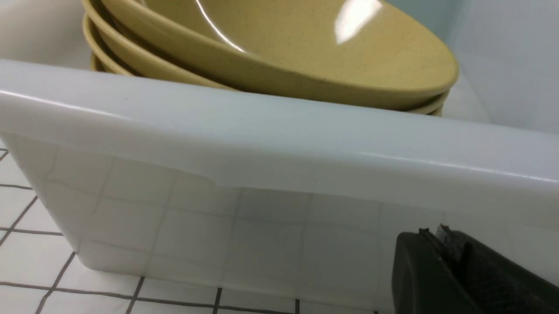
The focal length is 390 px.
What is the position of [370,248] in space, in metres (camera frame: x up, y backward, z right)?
(-0.037, -0.169, 0.038)

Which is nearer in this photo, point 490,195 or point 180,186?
point 490,195

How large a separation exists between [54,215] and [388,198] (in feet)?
0.498

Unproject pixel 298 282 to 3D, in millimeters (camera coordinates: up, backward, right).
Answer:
(-62, -203, 9)

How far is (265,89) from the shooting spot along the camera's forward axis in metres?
0.153

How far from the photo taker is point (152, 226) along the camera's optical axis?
178 mm

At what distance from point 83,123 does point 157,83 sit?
0.026 m

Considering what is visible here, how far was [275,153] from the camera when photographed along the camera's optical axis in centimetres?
11.2

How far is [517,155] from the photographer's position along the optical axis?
121 millimetres

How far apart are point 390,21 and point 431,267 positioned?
0.237m

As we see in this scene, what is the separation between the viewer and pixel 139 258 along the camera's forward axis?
8.05 inches

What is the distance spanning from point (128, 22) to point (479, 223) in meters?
0.152

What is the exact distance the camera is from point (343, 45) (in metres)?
0.304

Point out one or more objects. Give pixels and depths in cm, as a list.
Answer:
- white tub (280, 144): 11.2 cm

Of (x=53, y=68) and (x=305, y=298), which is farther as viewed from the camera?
(x=305, y=298)

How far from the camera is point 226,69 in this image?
0.491 feet

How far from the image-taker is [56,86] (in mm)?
121

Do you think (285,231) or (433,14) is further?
(433,14)
